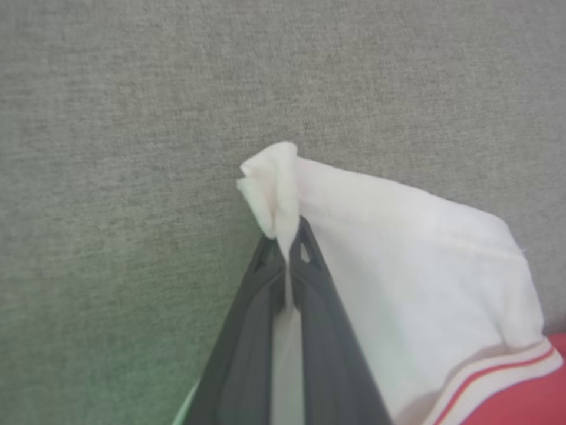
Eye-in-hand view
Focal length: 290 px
Now find how far point (236, 32) is from point (20, 404). (in inches) Answer: 5.6 inches
Depth estimate for point (236, 32), please. (in inches) Answer: 4.1 inches
does point (147, 348) exceed 9.4 inches in distance from the camera
Write 1 for yes and 0 for no. Answer: 0
